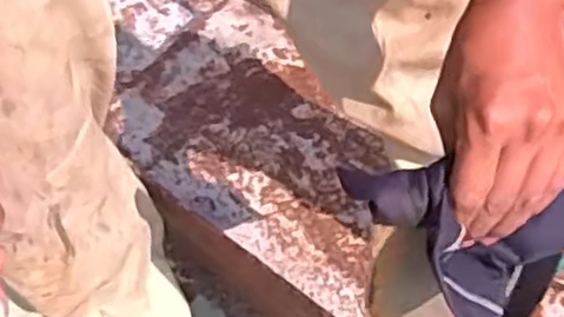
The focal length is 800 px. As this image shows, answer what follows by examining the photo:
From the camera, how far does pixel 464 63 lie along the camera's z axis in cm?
44.9

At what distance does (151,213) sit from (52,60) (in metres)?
0.29

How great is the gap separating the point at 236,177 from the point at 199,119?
0.350 feet

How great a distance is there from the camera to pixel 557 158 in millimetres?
446

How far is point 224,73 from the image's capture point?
3.661ft

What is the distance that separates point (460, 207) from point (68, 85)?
0.33 meters

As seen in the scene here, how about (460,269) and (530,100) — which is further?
(460,269)

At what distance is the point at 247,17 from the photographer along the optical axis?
1.17 meters

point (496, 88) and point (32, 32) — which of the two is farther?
point (32, 32)

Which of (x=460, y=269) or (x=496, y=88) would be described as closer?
(x=496, y=88)

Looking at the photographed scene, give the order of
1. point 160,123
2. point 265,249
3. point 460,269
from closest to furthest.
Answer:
point 460,269 < point 265,249 < point 160,123

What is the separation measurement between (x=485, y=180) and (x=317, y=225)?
542mm

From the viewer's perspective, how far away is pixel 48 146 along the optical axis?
62.1 cm

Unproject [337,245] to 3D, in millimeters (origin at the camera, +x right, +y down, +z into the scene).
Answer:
(66, 104, 954)

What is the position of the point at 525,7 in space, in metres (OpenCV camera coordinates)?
(0.137, -0.085, 0.450)

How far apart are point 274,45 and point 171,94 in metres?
0.16

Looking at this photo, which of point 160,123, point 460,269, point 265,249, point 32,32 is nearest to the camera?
point 460,269

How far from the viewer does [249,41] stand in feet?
3.74

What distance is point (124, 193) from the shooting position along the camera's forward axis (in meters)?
0.78

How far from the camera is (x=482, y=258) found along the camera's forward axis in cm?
48.7

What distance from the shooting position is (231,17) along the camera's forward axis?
1169 mm

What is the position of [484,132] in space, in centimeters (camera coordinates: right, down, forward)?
(10.8, -1.4, 42.9)

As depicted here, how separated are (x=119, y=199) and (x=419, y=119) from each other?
0.29m
